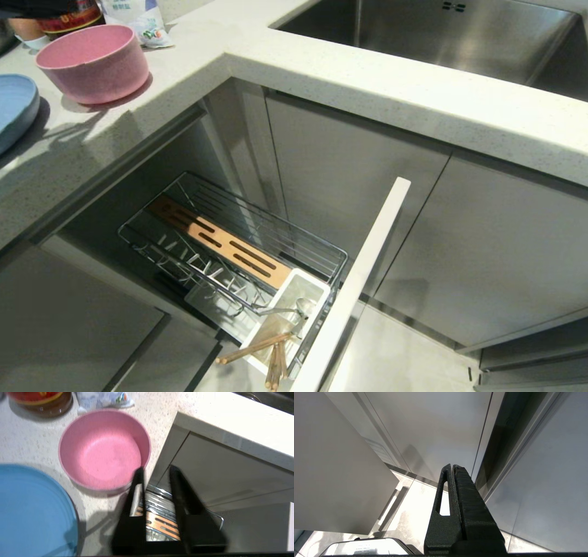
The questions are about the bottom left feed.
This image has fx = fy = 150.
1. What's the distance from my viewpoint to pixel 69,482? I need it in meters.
about 0.234 m
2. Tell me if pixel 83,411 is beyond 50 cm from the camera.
no
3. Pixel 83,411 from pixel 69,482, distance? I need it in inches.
about 5.2 in
